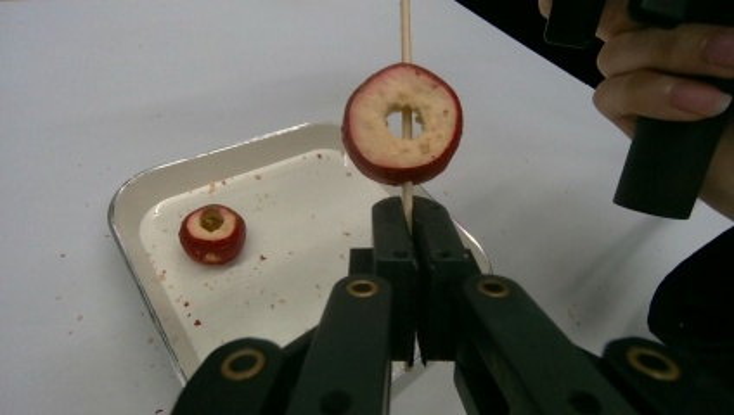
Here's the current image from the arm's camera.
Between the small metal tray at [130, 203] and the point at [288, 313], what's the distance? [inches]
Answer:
3.7 inches.
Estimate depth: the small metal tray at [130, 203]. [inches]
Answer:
7.1 inches.
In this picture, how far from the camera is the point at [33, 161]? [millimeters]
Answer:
200 millimeters.
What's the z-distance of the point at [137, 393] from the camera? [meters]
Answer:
0.141 meters.
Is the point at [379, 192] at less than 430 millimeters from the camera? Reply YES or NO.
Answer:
YES.
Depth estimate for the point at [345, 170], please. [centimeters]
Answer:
24.3 centimeters.
